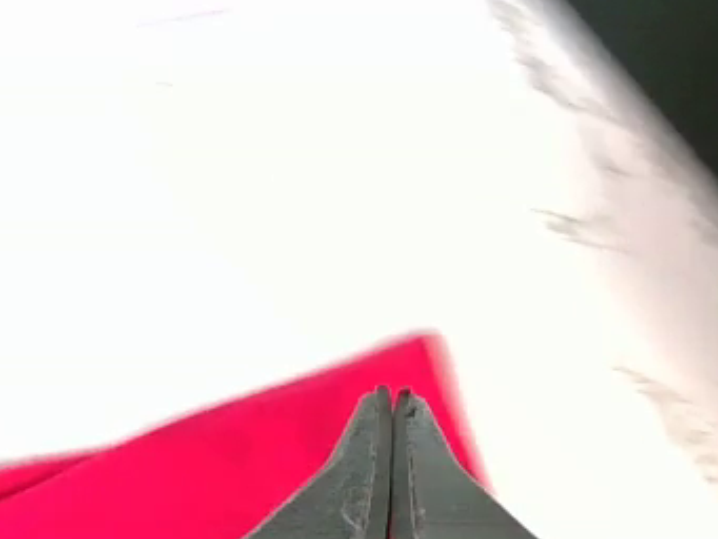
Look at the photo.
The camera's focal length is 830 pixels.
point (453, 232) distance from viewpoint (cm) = 34.0
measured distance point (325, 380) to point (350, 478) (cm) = 22.3
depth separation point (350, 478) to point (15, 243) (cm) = 23.7
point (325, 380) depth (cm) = 32.5
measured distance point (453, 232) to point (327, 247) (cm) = 5.2
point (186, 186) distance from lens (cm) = 34.4
